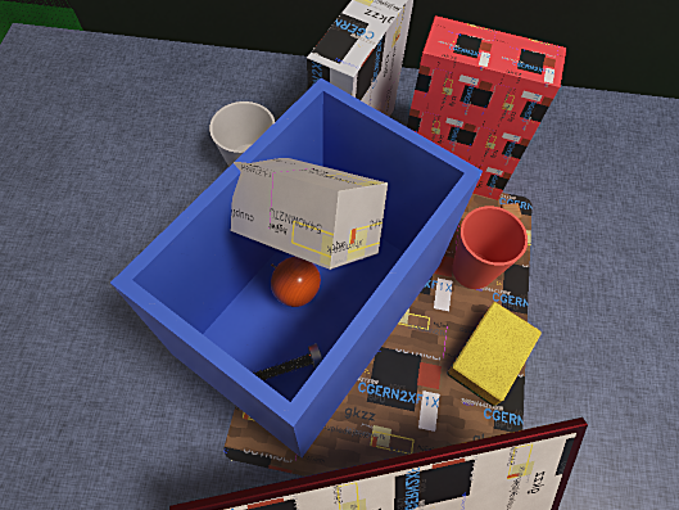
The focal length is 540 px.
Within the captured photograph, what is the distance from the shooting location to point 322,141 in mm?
645

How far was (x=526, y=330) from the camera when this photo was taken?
0.65m

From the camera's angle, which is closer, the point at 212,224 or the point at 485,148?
the point at 212,224

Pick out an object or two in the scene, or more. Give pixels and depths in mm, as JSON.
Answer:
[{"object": "sponge", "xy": [494, 353], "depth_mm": 636}, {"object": "box", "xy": [308, 211], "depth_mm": 473}, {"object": "cup", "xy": [489, 243], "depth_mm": 704}, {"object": "bolt", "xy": [294, 364], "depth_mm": 636}]

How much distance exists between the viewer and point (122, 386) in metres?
0.64

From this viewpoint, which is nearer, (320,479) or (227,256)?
(320,479)

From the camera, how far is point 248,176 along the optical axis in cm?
51.3

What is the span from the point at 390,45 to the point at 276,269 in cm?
31.1

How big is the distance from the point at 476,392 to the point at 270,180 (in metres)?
0.35

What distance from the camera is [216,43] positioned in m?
1.13

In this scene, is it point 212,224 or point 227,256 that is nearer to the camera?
point 212,224

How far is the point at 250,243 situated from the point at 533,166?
17.62 inches

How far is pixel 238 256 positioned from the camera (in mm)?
625

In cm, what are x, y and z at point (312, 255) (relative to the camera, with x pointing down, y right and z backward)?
(0.0, -2.4, -48.0)

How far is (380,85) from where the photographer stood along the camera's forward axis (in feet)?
2.31

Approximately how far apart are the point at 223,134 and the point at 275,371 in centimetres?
34.4

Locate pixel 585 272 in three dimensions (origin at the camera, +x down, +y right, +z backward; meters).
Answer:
(0.024, 0.334, -0.728)

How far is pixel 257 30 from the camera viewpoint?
1.08m
